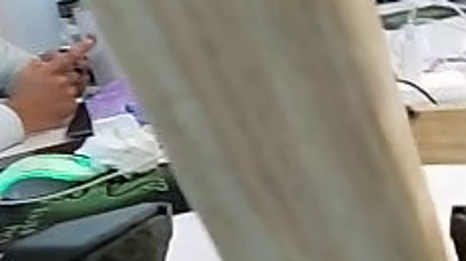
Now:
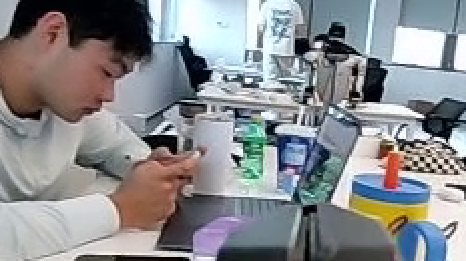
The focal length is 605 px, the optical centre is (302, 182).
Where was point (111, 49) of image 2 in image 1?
moved
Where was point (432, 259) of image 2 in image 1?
hidden
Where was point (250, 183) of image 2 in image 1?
hidden
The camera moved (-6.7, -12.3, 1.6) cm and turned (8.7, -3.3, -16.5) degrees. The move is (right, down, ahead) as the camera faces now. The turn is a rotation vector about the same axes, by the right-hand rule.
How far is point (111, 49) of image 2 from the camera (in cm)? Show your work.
Same point in image 1: it moved, so can't triangulate
Depth by eye ≈ 103.4 cm
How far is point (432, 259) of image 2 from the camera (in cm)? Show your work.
Same point in image 1: hidden, so can't triangulate
Depth by eye ≈ 56.5 cm
